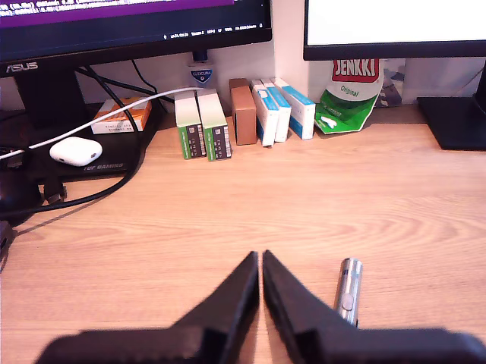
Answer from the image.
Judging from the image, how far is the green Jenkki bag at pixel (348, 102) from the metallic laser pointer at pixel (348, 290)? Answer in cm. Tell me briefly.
Close to 35.0 centimeters.
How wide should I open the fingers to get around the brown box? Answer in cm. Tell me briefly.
3.4 centimeters
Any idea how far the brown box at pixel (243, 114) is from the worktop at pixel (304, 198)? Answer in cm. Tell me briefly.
Straight line: 16.0 centimeters.
